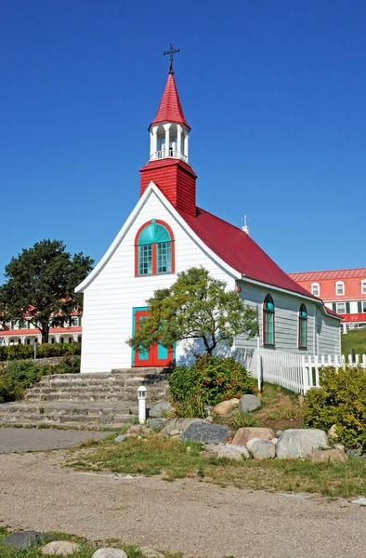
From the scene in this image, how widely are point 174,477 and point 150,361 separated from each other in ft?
44.8

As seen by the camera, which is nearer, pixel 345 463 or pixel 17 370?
pixel 345 463

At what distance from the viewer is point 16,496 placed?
741 centimetres

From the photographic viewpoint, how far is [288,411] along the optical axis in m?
13.1

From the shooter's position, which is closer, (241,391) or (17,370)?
(241,391)

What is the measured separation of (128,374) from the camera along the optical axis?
829 inches

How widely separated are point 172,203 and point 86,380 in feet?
25.7

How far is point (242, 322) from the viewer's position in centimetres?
1823

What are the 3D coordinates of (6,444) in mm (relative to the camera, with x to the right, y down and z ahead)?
(-3859, 3614, 12531)

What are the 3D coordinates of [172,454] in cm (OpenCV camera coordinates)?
(-19, 317, 1036)

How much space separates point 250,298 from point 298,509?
1549 centimetres

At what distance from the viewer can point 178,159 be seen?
945 inches

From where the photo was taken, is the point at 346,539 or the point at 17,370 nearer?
the point at 346,539

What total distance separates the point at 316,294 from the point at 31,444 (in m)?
50.6

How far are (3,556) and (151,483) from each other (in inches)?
142

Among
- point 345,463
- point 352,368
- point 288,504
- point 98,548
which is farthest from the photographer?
point 352,368

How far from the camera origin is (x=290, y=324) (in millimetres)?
25766

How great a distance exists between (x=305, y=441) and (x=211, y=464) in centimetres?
173

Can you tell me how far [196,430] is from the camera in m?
11.6

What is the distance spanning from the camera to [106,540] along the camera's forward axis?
17.9 feet

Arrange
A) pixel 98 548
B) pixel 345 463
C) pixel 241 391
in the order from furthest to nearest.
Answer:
pixel 241 391, pixel 345 463, pixel 98 548

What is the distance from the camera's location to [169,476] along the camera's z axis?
28.7 feet

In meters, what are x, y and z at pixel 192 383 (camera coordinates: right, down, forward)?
(0.27, 2.93, 16.02)
